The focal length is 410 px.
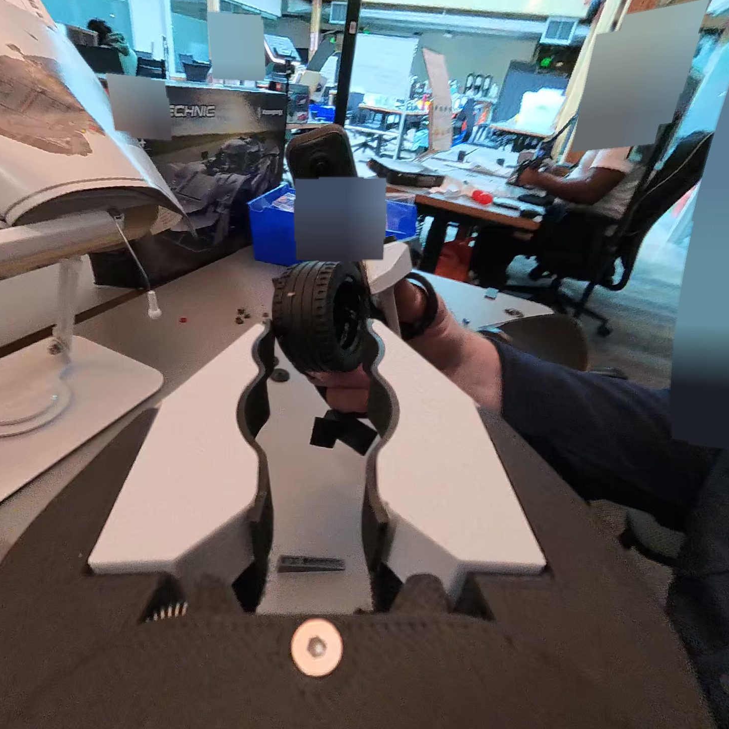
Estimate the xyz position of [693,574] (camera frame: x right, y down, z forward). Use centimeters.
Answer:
(22.5, 14.6, 30.8)

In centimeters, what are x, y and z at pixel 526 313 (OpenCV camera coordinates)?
(27.5, -8.8, 74.2)

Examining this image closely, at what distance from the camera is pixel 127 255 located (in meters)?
0.548

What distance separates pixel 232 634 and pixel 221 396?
0.055 m

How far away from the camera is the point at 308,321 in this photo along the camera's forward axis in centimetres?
13.5

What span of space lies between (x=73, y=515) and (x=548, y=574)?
0.253 feet

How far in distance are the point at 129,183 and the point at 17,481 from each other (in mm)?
251

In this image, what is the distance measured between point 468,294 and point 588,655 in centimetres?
75.3

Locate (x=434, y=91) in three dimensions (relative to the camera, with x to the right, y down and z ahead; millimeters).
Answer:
(324, -1317, 2023)

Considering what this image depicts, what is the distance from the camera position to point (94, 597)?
0.054 meters

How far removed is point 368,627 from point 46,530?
0.054m

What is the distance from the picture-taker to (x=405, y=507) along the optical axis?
7.2 cm

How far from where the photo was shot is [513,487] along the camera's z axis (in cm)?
7.7

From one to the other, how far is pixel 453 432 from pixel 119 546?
6.6 cm

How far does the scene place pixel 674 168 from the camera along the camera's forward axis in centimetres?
173.5

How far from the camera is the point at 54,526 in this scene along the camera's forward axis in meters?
0.062

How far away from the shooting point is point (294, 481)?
13.78 inches

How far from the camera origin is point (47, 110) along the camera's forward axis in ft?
0.918
